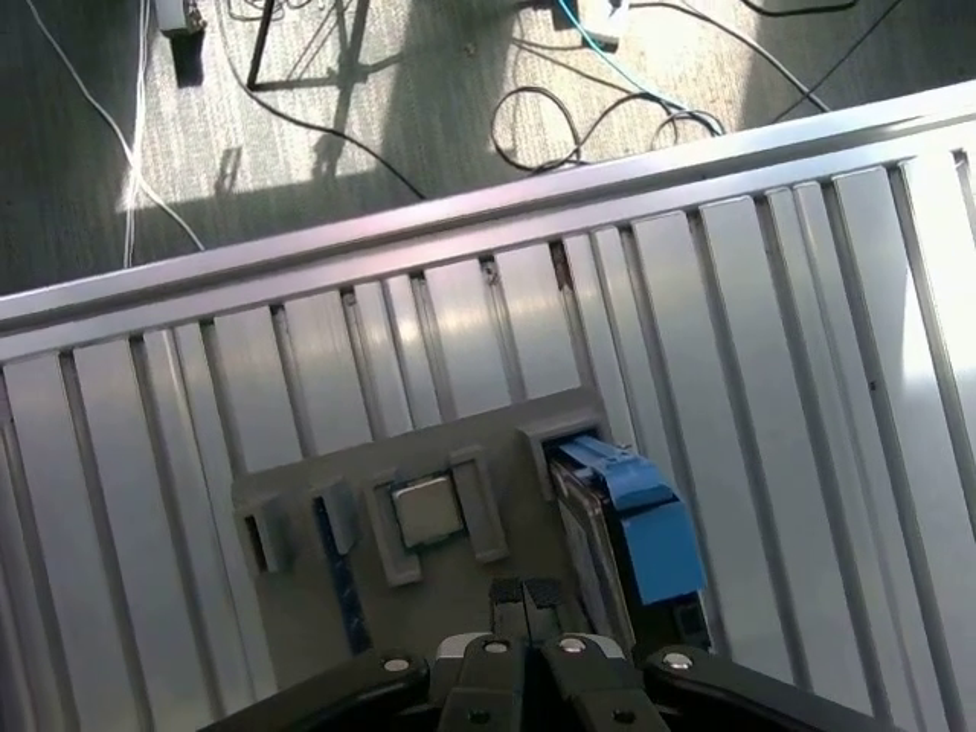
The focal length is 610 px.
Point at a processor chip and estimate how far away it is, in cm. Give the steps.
Location: (424, 511)
Edge pixels: (418, 480), (437, 541)
Span in the image = √((437 - 418)² + (541 - 480)²) = 64 px
Real span ≈ 3.4 cm
Depth = focal length × real span / span in the image = 610 × 3.4 / 64 = 32.4 cm
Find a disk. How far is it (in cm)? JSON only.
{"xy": [633, 526], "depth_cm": 17.6}
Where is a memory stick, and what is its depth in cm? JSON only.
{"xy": [346, 572], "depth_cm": 31.6}
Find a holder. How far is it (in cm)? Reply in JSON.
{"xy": [459, 586], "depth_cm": 32.3}
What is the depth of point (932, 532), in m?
0.34
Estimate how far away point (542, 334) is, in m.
0.34
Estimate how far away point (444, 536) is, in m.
0.32
